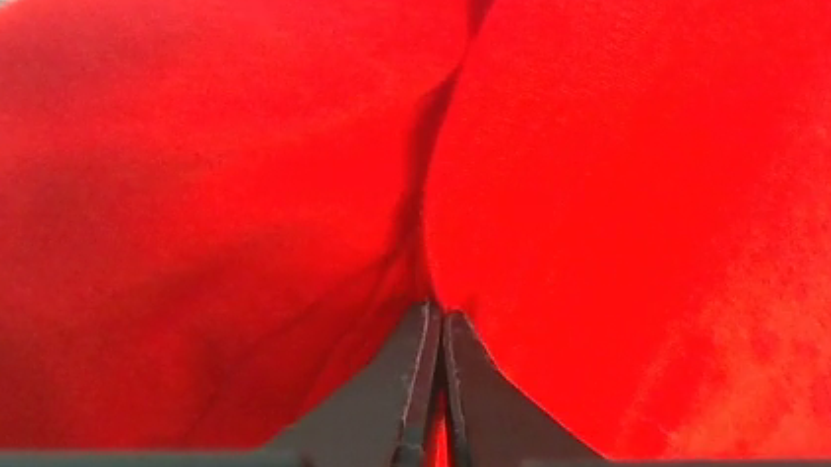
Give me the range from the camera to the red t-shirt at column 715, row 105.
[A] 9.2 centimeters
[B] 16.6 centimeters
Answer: [B]
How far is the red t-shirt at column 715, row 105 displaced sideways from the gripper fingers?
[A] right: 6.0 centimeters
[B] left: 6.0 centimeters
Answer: [A]
